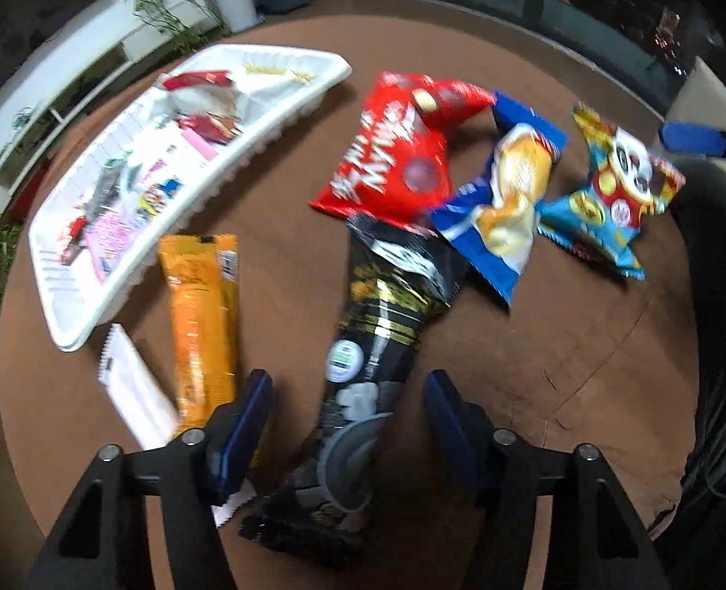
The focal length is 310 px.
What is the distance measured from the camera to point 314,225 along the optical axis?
174 mm

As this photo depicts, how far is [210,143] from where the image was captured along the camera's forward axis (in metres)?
0.170

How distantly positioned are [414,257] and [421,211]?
0.112 feet

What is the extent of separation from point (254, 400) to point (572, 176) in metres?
0.227

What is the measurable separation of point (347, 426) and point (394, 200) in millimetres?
105

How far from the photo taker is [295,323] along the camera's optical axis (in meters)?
0.155

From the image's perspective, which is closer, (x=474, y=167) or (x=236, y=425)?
(x=236, y=425)

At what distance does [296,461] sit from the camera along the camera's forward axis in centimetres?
12.9

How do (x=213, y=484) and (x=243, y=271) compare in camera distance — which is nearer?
(x=213, y=484)

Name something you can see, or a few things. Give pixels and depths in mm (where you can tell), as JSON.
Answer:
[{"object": "white tray", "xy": [258, 148], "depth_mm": 176}, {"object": "brown round table", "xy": [582, 357], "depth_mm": 137}, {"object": "blue packet", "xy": [502, 198]}, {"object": "white packet", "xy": [134, 382], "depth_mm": 119}, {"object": "long black snack packet", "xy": [378, 337]}, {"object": "orange bar", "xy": [203, 327], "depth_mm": 120}]

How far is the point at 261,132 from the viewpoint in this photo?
163 millimetres

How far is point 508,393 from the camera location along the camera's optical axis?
13.6 cm

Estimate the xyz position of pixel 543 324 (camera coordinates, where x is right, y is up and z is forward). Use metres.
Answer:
(0.098, -0.015, 0.146)

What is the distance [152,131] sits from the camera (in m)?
0.207

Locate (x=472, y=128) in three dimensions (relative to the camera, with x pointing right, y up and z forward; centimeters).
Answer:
(8.1, 12.0, 19.0)

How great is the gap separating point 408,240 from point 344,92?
167mm

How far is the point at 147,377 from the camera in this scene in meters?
0.124

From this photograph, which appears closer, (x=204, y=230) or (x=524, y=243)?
(x=524, y=243)
